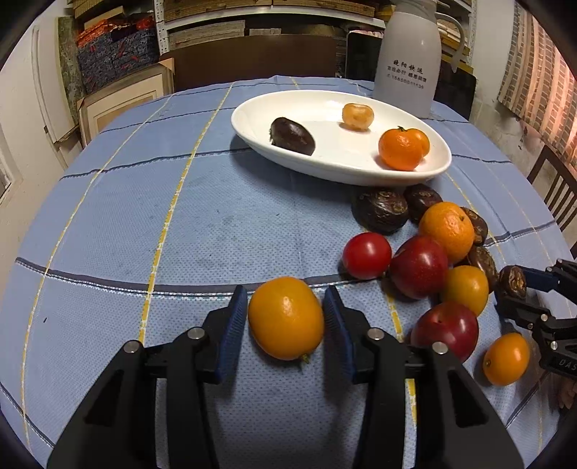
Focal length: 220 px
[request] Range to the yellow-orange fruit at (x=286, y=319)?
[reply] 9.2 cm
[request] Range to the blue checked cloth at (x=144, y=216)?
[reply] 17.1 cm
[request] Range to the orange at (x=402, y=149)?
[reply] 17.2 cm
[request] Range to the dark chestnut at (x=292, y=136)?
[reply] 16.5 cm
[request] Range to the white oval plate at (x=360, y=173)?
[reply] 14.2 cm
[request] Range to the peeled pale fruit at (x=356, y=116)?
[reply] 23.7 cm
